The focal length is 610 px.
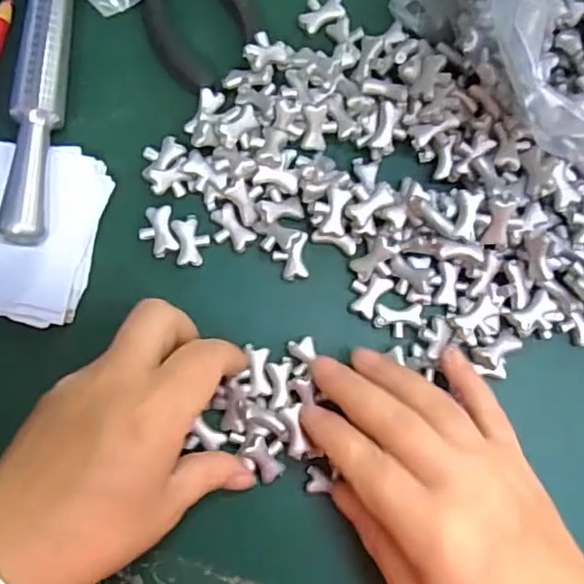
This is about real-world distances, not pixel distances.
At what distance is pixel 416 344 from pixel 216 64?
0.18 metres

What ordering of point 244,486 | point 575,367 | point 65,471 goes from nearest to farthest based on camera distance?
point 65,471 < point 244,486 < point 575,367

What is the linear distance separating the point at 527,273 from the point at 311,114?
0.435 feet

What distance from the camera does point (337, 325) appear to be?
0.989 feet

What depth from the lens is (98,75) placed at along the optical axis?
316 mm

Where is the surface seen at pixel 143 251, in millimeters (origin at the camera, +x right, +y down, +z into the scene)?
(-73, -20, 302)

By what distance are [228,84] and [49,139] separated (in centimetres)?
9.1

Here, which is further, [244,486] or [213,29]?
[213,29]

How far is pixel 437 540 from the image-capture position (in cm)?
22.9

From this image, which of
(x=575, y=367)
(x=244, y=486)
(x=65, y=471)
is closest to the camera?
(x=65, y=471)

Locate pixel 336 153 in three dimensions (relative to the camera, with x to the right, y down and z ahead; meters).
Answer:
(0.023, -0.071, 0.316)

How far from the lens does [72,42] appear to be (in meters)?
0.31

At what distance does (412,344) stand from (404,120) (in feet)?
0.36

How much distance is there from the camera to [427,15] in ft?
1.04

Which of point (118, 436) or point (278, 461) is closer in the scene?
point (118, 436)

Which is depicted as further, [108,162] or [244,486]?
[108,162]

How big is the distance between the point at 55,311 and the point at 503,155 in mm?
228

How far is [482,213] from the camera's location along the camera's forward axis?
0.29 meters

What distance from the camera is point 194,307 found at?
29.9cm

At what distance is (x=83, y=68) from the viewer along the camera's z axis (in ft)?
1.03

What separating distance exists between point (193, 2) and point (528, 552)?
0.983ft

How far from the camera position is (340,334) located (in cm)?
30.1

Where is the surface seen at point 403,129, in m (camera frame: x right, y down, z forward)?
(0.055, -0.080, 0.308)
